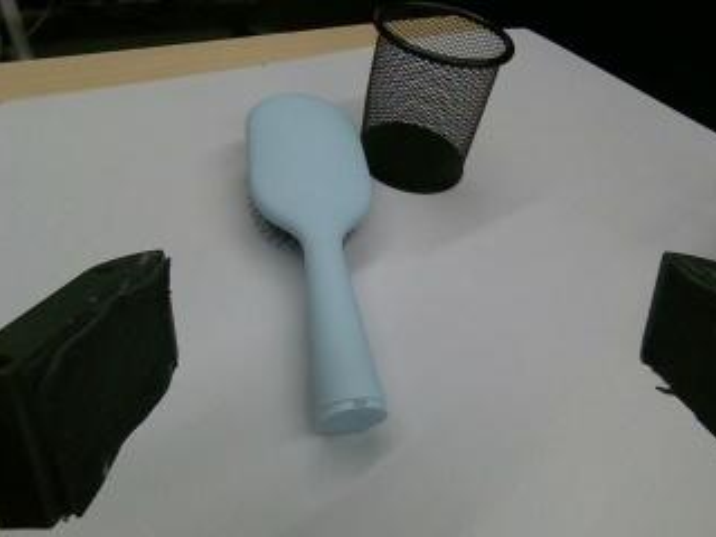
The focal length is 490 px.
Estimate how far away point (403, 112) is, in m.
0.306
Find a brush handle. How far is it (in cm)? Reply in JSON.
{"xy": [347, 385], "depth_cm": 19.8}
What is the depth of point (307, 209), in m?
0.261
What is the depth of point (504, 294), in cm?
29.5
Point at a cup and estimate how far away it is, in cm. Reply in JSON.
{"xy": [426, 130], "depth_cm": 31.1}
